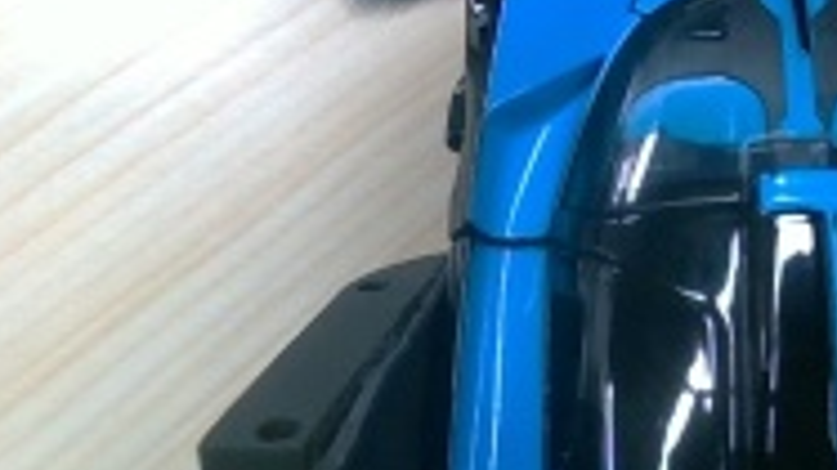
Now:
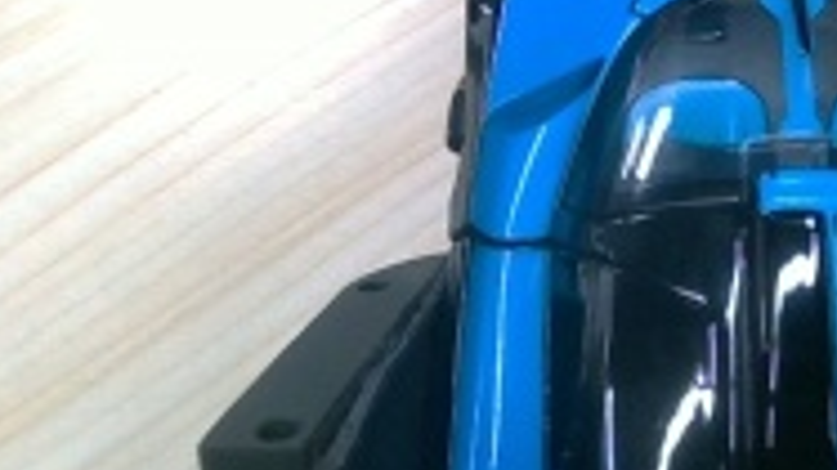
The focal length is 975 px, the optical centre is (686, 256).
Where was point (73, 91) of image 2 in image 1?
out of view
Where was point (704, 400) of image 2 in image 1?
moved
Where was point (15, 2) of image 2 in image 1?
out of view
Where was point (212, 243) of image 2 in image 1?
out of view
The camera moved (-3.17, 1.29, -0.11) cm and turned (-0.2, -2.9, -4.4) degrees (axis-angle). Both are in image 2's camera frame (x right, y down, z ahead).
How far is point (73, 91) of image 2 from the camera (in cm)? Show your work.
Same point in image 1: out of view, so can't triangulate
Depth by eye ≈ 20.1 cm
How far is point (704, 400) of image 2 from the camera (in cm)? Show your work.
Same point in image 1: it moved, so can't triangulate
Depth by eye ≈ 7.6 cm
